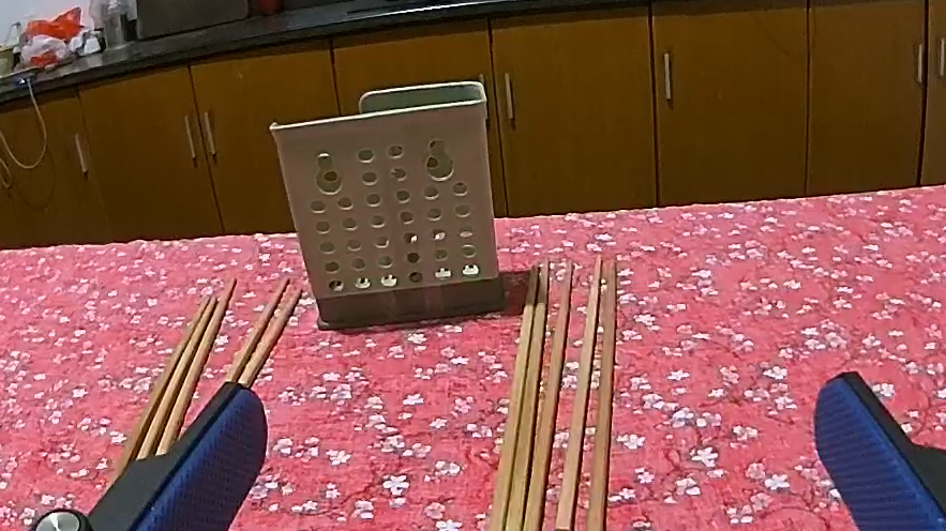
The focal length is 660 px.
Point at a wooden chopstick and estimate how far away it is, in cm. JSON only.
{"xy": [587, 332], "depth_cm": 39.4}
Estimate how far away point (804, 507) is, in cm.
24.8
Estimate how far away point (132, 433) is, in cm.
31.5
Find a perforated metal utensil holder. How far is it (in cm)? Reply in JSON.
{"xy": [391, 201], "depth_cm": 40.3}
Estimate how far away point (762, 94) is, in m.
1.590
